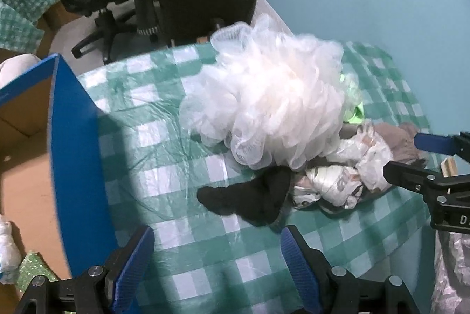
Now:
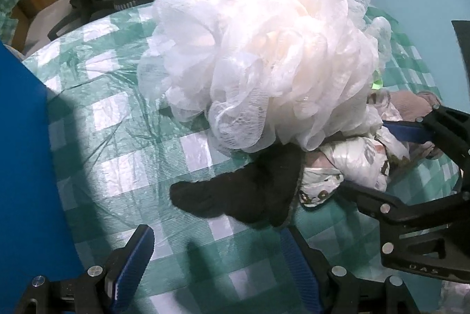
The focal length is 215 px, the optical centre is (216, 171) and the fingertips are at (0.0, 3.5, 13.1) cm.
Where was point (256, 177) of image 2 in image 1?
[258, 187]
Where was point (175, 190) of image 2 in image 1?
[200, 194]
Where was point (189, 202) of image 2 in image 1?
[209, 203]
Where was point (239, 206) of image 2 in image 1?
[245, 208]
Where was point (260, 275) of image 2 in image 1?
[259, 263]
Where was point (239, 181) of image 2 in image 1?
[246, 190]
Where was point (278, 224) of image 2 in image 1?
[270, 222]
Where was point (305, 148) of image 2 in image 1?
[291, 167]
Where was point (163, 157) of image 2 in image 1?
[192, 170]
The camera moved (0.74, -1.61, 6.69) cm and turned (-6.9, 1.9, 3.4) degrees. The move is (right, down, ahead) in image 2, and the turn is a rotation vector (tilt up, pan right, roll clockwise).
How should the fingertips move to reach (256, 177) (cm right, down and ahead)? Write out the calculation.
In image 1: (258, 187)
Lens distortion: small
With the camera's turn undone = (258, 187) rotated by (6.9, -1.9, -3.4) degrees = (251, 159)
Parallax in y = 159 − 177 = -18 px
Pixels from centre = 159 − 171 = -12 px
Depth = (focal length × move down − pixels from centre × move ahead) / parallax = (215 × (-1.61) − (-12) × 6.69) / (-18) = (-346.15 − (-80.28)) / (-18) = -265.87 / (-18) = 14.8 cm
Right of the camera = (x − centre x) × depth / focal length = (256 − 216) × 14.8 / 215 = 2.8 cm
Down from the camera = (y − centre y) × depth / focal length = (177 − 171) × 14.8 / 215 = 0.4 cm
Offset = (right, down, depth) − fingertips = (2.8, 0.4, 14.8) − (0.0, 3.5, 13.1) = (2.8, -3.1, 1.7) cm
Between the fingers? no
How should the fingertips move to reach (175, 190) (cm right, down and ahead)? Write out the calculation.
In image 1: (200, 194)
Lens distortion: small
With the camera's turn undone = (200, 194) rotated by (6.9, -1.9, -3.4) degrees = (194, 169)
Parallax in y = 169 − 190 = -21 px
Pixels from centre = 169 − 171 = -2 px
Depth = (focal length × move down − pixels from centre × move ahead) / parallax = (215 × (-1.61) − (-2) × 6.69) / (-21) = (-346.15 − (-13.38)) / (-21) = -332.77 / (-21) = 15.8 cm
Right of the camera = (x − centre x) × depth / focal length = (175 − 216) × 15.8 / 215 = -3.0 cm
Down from the camera = (y − centre y) × depth / focal length = (190 − 171) × 15.8 / 215 = 1.4 cm
Offset = (right, down, depth) − fingertips = (-3.0, 1.4, 15.8) − (0.0, 3.5, 13.1) = (-3.0, -2.1, 2.7) cm
Between the fingers? no
